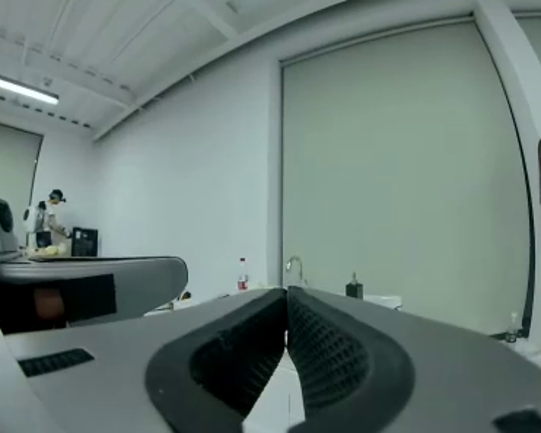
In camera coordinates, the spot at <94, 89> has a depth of 2.4 m.
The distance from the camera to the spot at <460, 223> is 1.1 m.
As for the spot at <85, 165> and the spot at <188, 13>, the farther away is the spot at <85, 165>.
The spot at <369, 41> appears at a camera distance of 1.4 m.
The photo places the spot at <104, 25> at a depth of 1.5 m.
